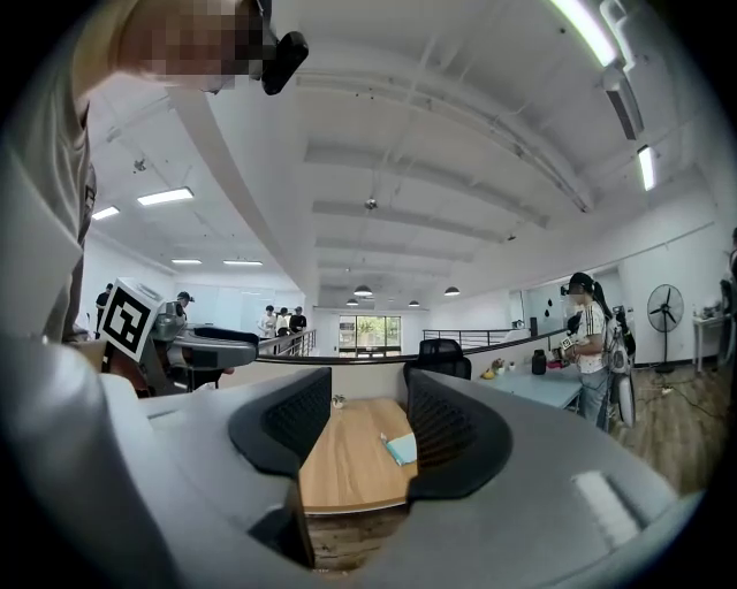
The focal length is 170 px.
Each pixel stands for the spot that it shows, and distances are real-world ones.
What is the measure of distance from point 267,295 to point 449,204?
582.1 centimetres

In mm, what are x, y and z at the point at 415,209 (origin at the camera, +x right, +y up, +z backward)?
(1081, 1794, -3698)

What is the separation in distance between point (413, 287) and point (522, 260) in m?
4.25

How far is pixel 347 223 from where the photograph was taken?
4.20m

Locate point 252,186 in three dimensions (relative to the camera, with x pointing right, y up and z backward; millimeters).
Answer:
(-888, 788, -1091)

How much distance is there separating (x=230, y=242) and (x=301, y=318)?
3.45m

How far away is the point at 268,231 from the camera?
164.8cm

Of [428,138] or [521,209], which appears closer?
[428,138]

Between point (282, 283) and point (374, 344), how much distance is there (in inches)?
166.42

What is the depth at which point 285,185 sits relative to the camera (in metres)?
1.84

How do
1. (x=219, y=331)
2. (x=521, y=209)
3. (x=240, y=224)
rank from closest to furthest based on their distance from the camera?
(x=219, y=331) → (x=521, y=209) → (x=240, y=224)

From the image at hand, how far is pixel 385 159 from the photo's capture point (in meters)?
2.21

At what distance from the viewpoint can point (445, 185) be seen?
2.56 metres

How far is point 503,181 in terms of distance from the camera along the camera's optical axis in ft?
7.96

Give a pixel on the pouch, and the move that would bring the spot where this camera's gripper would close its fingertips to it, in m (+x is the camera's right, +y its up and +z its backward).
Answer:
(402, 448), offset (0.144, -0.574, -0.429)

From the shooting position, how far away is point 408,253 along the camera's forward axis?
213.09 inches

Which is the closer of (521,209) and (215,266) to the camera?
(521,209)

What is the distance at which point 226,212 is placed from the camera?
3268mm
